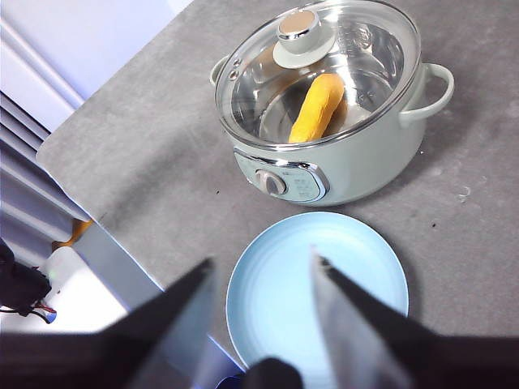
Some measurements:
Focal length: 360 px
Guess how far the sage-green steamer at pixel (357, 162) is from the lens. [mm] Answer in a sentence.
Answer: The picture puts the sage-green steamer at a depth of 384 mm.
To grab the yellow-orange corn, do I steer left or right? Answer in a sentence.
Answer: From the hand's current position, the yellow-orange corn is to the right.
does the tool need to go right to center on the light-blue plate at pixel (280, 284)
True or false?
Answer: true
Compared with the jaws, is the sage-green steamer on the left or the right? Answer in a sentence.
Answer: To center on the sage-green steamer, the arm must translate right.
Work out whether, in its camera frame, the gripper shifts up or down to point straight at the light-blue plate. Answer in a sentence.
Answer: In the camera picture, the vertical way to aim at the light-blue plate is down.
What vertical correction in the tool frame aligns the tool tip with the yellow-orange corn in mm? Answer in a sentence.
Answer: The end-effector-frame vertical offset from the gripper line to the yellow-orange corn comes out to 7 mm up.
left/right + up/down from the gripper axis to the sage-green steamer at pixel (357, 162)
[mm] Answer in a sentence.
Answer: To center the sage-green steamer at pixel (357, 162) on the tool axis, the gripper moves 96 mm right and 36 mm down.
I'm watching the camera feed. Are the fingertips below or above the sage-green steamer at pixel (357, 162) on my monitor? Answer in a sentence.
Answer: In the picture, the fingertips are below the sage-green steamer at pixel (357, 162).
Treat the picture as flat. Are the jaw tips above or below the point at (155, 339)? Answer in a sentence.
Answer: The jaw tips appear above the point at (155, 339) in the picture.
